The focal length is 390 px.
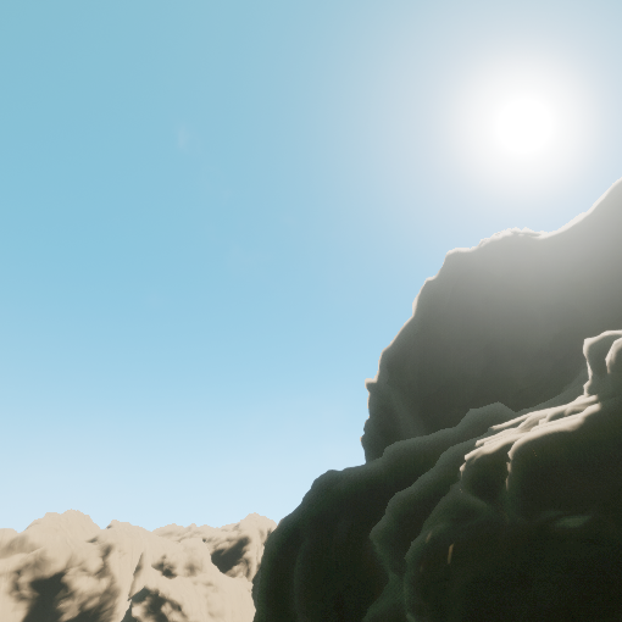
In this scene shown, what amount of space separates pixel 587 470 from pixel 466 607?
13.1 ft

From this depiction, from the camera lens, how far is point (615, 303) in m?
33.5

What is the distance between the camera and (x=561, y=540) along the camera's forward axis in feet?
28.9

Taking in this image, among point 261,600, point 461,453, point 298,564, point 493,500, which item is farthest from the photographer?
point 261,600

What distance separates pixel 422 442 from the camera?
77.0 ft

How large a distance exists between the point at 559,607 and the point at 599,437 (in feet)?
11.5

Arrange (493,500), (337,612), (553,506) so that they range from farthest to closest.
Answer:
(337,612)
(493,500)
(553,506)

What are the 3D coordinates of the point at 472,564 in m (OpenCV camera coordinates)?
(3.84, 6.01, 9.37)

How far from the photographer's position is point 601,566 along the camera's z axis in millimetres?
7988

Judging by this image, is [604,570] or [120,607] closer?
[604,570]

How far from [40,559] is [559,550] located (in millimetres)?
97697

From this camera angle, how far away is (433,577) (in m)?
10.1

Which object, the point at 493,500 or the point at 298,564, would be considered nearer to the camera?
the point at 493,500

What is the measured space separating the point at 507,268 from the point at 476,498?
106 feet

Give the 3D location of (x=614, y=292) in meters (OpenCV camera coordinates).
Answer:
(26.47, -1.65, 33.78)

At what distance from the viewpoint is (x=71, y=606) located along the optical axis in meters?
69.6

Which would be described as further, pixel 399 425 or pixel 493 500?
pixel 399 425

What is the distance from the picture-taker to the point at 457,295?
127ft

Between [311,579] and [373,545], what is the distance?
160 inches

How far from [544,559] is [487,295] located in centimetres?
3153

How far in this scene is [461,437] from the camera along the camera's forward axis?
75.3 feet

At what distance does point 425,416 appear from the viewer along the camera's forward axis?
120 feet

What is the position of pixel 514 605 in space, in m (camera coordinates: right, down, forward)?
(4.20, 6.08, 8.16)
